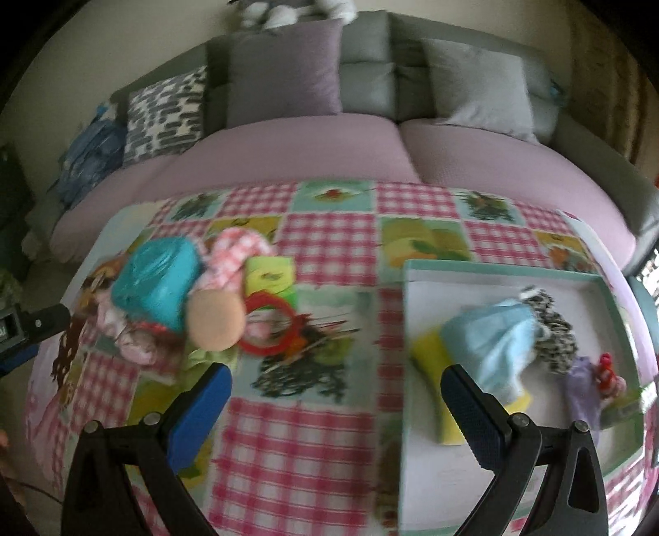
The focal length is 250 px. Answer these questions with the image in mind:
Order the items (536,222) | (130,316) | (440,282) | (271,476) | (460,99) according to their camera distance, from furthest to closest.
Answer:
(460,99) > (536,222) > (440,282) > (130,316) > (271,476)

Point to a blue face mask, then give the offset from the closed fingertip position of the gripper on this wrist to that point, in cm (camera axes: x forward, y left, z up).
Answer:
(492, 336), offset (1.7, -10.7, 0.5)

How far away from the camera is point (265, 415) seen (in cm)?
18.3

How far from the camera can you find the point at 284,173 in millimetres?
439

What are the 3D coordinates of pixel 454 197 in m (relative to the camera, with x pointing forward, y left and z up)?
(0.346, -0.188, 0.147)

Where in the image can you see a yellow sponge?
(431, 351)

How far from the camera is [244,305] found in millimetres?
196

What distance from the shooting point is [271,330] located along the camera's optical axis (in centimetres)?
22.7

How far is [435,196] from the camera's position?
1.145ft

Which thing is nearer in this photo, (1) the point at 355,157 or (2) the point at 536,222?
(2) the point at 536,222

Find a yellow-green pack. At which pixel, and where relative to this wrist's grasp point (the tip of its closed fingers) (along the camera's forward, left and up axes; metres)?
(270,274), offset (0.105, 0.061, 0.052)

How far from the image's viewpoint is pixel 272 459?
0.161 m

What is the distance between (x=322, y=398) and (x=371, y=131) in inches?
25.89

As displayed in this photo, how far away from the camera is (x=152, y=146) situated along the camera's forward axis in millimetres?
682

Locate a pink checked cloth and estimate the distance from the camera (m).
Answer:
(231, 258), 0.220 m

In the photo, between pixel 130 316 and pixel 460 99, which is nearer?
pixel 130 316

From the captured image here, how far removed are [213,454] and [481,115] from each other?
97.4 centimetres

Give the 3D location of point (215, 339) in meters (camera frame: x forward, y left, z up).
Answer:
(0.174, 0.090, -0.036)

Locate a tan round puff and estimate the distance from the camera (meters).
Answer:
(216, 320), 0.174 meters

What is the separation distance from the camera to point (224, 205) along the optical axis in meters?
0.374

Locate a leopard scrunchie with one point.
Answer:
(552,334)

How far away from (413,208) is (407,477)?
32.1 centimetres

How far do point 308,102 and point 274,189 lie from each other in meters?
0.503
